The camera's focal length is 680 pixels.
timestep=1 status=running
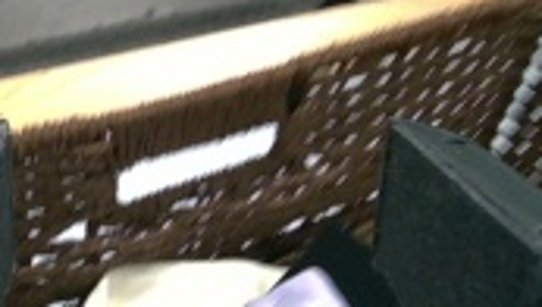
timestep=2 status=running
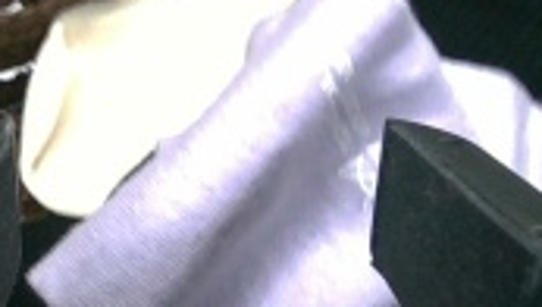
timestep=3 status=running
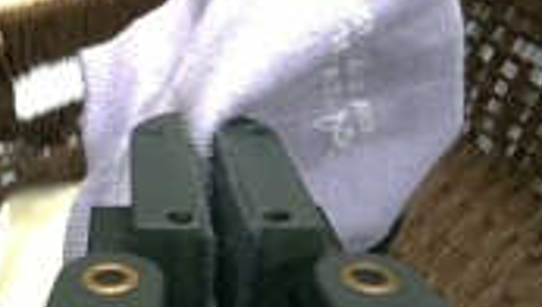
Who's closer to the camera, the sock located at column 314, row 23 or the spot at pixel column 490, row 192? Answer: the sock located at column 314, row 23
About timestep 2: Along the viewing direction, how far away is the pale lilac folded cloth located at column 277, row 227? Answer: about 13.7 cm
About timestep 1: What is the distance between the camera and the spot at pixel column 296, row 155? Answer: about 31.3 cm
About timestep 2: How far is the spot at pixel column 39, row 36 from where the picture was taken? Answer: about 19.6 cm
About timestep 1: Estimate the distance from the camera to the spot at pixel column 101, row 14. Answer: about 158.5 cm
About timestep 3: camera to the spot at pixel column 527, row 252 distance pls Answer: about 33.2 cm
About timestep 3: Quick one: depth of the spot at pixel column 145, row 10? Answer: about 24.0 cm
